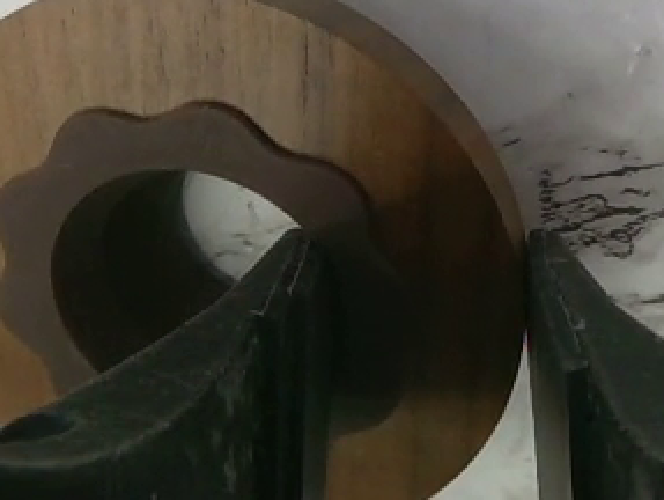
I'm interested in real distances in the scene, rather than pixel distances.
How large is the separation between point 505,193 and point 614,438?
6.8 cm

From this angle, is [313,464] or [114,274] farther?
[114,274]

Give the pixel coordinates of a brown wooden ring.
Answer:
(392, 156)

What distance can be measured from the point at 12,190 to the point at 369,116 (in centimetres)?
5.7

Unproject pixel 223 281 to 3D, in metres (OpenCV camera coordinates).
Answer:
(-0.020, 0.005, 0.176)

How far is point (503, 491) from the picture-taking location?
185 mm

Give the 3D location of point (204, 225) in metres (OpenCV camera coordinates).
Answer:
(-0.023, -0.005, 0.172)

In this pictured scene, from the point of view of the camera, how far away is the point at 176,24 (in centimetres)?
12.2

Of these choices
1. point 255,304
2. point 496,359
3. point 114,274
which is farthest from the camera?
point 114,274

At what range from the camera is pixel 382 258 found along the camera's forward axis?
0.433 ft

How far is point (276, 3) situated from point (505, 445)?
10.1cm

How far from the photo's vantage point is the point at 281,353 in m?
0.105

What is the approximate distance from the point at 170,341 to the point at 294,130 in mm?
37

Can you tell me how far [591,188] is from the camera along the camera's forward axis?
14.7 centimetres

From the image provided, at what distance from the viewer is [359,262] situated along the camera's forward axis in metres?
0.133

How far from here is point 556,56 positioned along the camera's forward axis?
0.137 m

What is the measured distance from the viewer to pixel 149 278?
0.545 ft

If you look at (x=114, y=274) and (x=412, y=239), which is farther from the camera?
(x=114, y=274)
